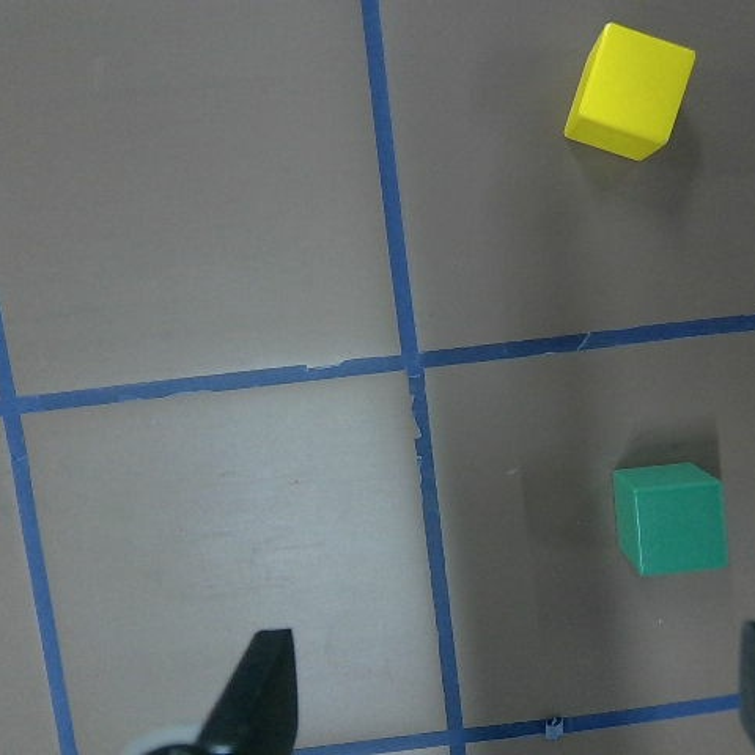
**Sorting the image centre and the green block at pixel x=669, y=507 by x descending, which comes first, the centre or the object?**
the object

**For someone behind the camera facing the same way, is the yellow block at pixel x=631, y=90 on their right-hand side?**
yes

**For someone behind the camera facing the same way, is the green block at pixel x=669, y=507 on their right-hand side?**
yes

